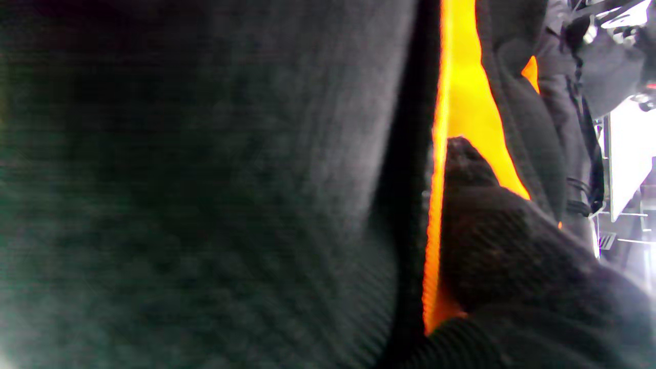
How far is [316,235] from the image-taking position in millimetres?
52

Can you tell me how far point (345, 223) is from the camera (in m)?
0.054

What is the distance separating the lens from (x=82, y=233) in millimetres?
46

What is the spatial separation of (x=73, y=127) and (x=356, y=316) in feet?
0.193

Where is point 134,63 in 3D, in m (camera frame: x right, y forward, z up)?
(-0.031, 0.046, 0.021)

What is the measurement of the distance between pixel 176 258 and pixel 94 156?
2.1 centimetres

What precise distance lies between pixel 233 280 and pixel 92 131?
3.4 cm

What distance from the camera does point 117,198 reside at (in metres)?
0.046

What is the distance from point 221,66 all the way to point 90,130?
2.4 cm

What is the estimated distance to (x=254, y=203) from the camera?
5.0 cm

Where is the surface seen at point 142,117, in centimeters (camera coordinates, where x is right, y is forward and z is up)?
(-3.0, 4.6, 1.2)

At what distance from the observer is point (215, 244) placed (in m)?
0.049

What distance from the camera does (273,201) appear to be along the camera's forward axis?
5.1 cm

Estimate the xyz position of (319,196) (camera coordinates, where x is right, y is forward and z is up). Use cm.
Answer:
(0.0, 5.3, -0.2)

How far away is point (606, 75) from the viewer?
209 millimetres

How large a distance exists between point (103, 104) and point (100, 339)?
0.038 metres

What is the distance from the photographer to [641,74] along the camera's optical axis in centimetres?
21.2
